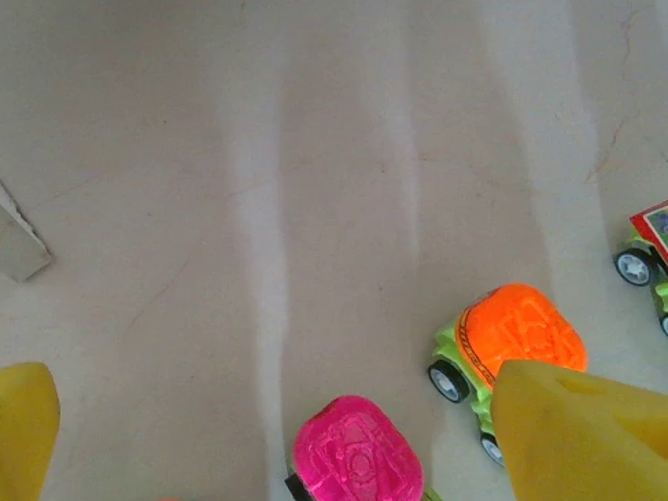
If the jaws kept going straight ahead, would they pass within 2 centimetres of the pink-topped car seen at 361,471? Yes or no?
No
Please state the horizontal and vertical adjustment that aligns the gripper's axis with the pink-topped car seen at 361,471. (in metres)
0.02 metres right; 0.04 metres down
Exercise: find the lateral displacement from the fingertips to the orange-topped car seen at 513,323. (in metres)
0.06 metres right
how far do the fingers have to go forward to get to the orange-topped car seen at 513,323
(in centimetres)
4 centimetres
